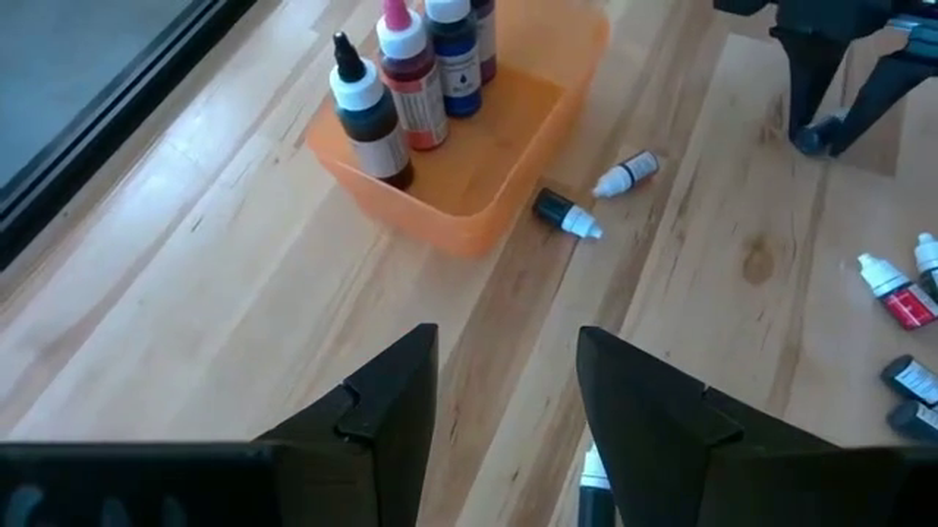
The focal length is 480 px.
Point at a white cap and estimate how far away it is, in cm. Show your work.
Pixel: (359, 94)
Edge pixels: (333, 93), (379, 78)
Apparent span = sqrt((379 - 333)^2 + (93 - 78)^2) = 48 px
Physical span ≈ 2.6 cm
Distance = focal length * physical span / apparent span = 480 * 2.6 / 48 = 26.0 cm
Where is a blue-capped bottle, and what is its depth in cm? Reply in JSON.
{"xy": [455, 31], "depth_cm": 29.7}
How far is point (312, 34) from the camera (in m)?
0.42
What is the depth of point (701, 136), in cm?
34.9
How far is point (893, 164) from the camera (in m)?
0.33
